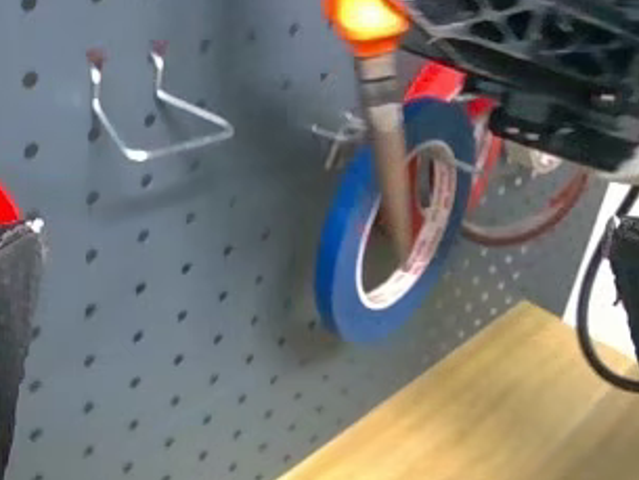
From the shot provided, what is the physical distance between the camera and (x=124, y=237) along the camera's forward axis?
1.053ft

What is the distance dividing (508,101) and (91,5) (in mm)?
139

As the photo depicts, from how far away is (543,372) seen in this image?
621mm

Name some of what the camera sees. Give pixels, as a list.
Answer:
- empty wire hook [139,156]
- blue tape [386,235]

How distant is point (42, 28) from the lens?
0.826 feet

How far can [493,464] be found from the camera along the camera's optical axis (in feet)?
1.745

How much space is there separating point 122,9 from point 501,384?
16.53 inches

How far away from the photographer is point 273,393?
45.8cm

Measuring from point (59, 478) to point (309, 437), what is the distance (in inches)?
7.31

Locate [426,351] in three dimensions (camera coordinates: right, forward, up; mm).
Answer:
(73, 595, -78)

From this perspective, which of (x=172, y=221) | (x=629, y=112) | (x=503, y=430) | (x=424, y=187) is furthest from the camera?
(x=503, y=430)

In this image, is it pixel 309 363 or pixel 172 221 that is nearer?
pixel 172 221

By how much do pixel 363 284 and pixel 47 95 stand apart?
7.59 inches

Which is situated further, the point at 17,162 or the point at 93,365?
the point at 93,365

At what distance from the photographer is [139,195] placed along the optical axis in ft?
1.035

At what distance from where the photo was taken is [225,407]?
17.77 inches

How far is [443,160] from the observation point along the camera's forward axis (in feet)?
1.276

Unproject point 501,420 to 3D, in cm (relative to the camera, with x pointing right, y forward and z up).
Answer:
(12.0, 56.9, -12.0)
